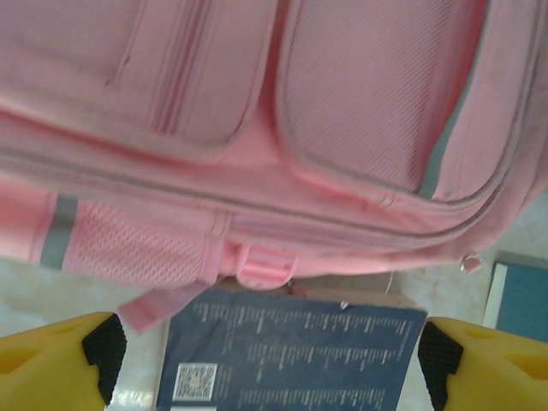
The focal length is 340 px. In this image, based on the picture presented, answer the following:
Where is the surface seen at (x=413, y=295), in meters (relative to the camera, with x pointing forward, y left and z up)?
(0.282, -0.122, -0.074)

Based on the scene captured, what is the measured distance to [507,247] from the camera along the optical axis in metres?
0.31

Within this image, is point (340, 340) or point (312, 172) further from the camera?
point (340, 340)

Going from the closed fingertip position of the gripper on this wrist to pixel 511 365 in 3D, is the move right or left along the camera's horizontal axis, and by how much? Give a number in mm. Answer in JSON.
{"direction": "right", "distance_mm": 47}

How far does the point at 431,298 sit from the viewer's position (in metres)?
0.29

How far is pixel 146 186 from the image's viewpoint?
144mm

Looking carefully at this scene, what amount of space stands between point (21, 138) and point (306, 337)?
198mm

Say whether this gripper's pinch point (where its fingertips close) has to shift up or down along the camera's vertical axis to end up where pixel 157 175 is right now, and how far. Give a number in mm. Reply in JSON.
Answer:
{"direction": "up", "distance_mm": 48}

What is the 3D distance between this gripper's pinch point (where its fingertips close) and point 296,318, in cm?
14.1

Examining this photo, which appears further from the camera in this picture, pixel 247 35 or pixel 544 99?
pixel 544 99

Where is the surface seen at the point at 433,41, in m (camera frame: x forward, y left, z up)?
(0.187, -0.093, 0.093)

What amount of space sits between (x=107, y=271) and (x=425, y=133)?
0.604ft

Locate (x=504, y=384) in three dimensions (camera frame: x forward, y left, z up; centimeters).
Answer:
(6.2, -4.4, -3.3)

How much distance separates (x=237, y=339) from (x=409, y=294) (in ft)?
0.50

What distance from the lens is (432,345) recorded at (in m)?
0.09

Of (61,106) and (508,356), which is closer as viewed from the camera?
(508,356)

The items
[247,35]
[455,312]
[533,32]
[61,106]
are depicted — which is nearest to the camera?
[61,106]

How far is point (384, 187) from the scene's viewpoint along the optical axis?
6.85 inches

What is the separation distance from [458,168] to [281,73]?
0.366 feet

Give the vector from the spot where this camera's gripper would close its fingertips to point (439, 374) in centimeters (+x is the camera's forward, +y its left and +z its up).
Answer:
(-0.9, -4.3, -0.8)

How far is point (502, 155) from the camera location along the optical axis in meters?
0.20

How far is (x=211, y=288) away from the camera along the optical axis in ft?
0.68

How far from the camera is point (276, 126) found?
164 millimetres

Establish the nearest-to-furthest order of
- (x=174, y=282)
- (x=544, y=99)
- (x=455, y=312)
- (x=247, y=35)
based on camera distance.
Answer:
(x=247, y=35) → (x=174, y=282) → (x=544, y=99) → (x=455, y=312)

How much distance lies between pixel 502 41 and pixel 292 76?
5.17 inches

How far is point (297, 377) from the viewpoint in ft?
0.78

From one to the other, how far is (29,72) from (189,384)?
19.0 cm
